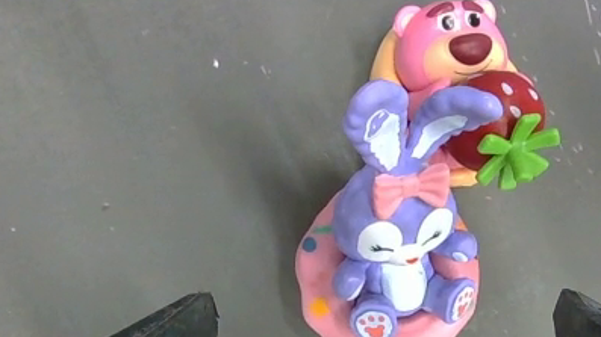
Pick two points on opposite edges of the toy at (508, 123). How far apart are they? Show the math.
Real size ≈ 3.2 cm
Opposite edges: (491, 182), (523, 76)
Apparent size = √((523 - 491)² + (182 - 76)²) = 111 px
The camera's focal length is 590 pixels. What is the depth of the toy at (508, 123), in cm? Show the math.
Depth = focal length × real size / apparent size = 590 × 3.2 / 111 = 17.0 cm
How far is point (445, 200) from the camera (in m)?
0.160
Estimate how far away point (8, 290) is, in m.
0.180
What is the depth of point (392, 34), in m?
0.199
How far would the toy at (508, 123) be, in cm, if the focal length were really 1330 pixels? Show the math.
Depth = focal length × real size / apparent size = 1330 × 3.2 / 111 = 38.3 cm
